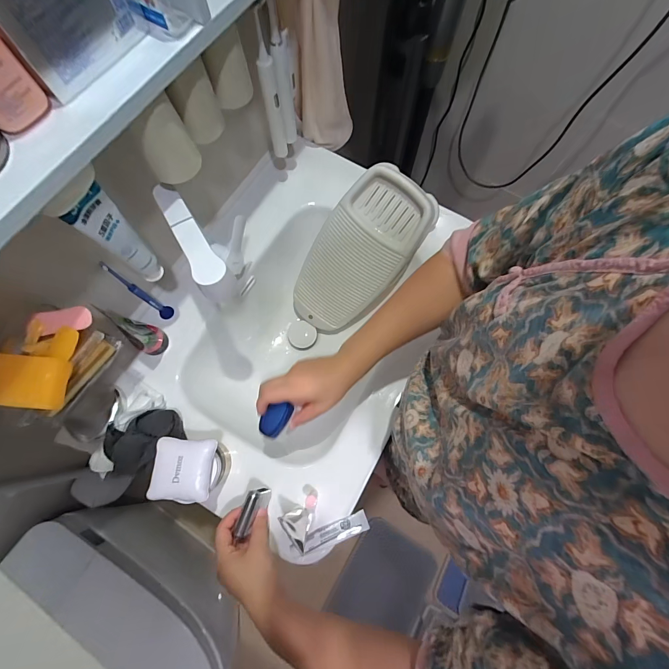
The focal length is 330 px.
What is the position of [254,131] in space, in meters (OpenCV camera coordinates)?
(-0.157, -0.399, 0.658)

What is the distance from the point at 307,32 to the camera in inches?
21.16

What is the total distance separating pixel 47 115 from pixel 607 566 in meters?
0.522

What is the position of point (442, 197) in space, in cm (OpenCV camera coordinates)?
(39.0, -49.1, 118.2)

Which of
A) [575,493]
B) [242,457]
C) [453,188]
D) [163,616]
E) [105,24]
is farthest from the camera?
[453,188]

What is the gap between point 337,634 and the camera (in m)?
0.333

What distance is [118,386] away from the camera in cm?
56.4

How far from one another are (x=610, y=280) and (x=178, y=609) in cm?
115.9

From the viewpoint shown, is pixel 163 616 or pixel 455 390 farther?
pixel 163 616

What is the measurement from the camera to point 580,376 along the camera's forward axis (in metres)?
0.191

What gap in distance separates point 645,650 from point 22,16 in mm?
538

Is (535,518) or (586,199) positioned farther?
(586,199)

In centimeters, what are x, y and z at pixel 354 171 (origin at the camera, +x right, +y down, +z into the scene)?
(4.4, -35.4, 72.1)

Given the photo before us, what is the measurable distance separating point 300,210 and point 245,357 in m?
0.329

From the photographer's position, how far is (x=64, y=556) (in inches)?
34.03

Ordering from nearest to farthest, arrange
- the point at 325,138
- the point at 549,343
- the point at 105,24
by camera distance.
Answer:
the point at 549,343, the point at 105,24, the point at 325,138

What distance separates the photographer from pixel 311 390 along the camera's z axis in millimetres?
428

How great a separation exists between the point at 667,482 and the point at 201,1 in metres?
0.522

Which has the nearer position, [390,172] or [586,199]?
[586,199]

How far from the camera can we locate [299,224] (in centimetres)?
71.7

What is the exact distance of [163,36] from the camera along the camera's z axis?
33.6 centimetres

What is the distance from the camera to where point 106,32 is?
1.004ft

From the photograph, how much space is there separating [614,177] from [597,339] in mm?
121
